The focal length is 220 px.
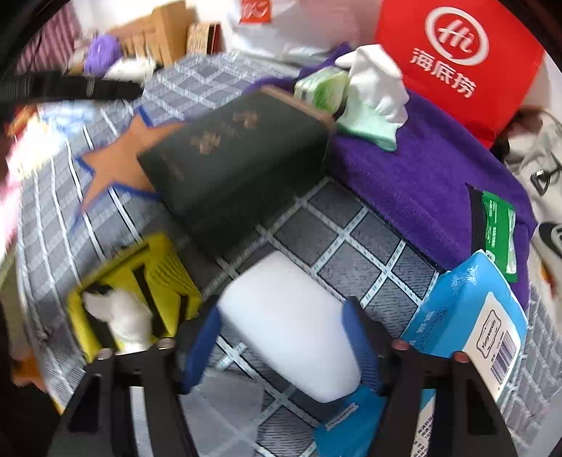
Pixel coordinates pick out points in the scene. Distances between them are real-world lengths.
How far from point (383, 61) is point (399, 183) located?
13.4 cm

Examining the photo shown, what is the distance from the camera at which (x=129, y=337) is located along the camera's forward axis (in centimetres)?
9.3

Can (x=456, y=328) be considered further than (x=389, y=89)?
No

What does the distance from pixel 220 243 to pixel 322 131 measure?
0.327 feet

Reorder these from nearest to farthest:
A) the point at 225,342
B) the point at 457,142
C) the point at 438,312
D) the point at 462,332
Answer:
the point at 462,332 < the point at 438,312 < the point at 225,342 < the point at 457,142

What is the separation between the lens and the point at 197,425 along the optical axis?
9.8 cm

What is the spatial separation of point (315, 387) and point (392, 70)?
10.65 inches

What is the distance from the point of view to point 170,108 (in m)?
0.244

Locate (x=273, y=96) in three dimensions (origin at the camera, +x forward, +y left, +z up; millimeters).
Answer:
(151, 6, 101)

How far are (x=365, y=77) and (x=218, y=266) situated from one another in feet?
0.815

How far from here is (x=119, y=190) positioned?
0.181m

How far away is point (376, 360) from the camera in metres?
0.065

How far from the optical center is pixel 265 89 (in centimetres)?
15.7

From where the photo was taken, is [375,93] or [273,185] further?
[375,93]

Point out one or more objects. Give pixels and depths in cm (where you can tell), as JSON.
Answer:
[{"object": "white glove", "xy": [377, 85], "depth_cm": 20.1}, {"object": "purple towel", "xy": [424, 165], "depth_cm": 20.6}, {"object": "yellow mesh pouch", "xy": [143, 285]}, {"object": "blue tissue pack", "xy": [472, 310]}, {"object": "white rectangular foam block", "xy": [289, 322], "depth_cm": 10.5}]

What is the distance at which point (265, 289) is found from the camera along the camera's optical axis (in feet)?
0.377

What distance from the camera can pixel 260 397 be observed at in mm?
112

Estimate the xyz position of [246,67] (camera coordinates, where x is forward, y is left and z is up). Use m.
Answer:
(0.293, 0.055, 0.261)
